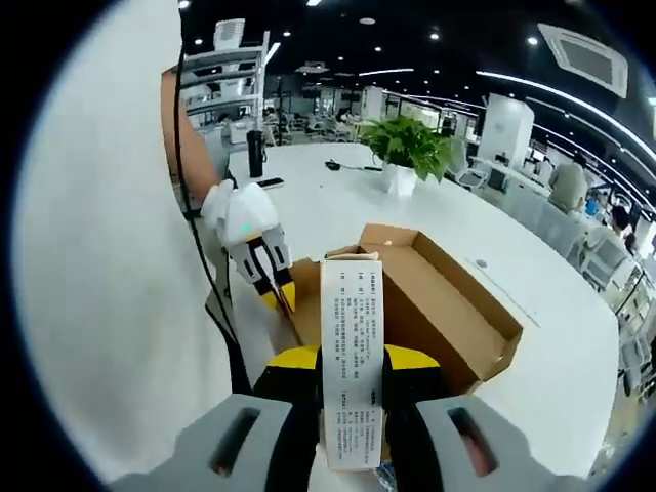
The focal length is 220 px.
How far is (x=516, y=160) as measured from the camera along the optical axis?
11.422ft

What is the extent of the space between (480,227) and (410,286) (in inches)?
22.81

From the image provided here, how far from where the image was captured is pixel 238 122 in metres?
1.774

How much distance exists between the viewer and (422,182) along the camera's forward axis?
1.031m

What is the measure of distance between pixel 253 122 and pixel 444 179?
6.215ft

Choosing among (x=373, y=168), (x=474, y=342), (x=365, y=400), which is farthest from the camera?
(x=373, y=168)

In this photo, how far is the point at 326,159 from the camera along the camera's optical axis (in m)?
1.215

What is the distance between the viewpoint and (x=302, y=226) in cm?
58.4

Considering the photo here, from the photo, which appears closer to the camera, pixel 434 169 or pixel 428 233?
pixel 428 233

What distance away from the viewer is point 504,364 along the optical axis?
182mm

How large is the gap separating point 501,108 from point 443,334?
5.796m

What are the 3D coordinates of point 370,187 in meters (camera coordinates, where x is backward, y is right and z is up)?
(-0.882, 0.112, 0.271)

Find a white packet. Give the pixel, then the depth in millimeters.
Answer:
(353, 358), 86 millimeters

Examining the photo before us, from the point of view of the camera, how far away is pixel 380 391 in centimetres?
8.3

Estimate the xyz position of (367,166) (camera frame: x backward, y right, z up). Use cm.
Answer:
(-115.3, 13.2, 47.8)

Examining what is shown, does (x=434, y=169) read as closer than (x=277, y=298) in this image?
No

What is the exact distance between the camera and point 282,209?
2.152ft

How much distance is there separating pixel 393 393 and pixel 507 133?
5.700 meters
